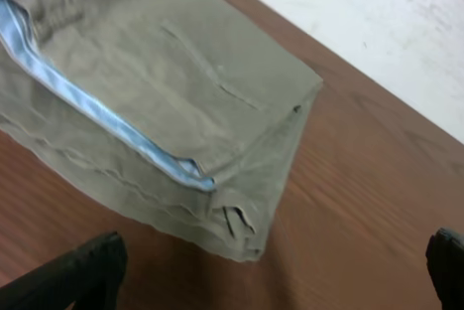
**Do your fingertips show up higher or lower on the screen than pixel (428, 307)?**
higher

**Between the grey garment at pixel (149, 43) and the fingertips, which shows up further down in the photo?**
the fingertips

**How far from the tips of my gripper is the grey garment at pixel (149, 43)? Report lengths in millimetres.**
258 mm

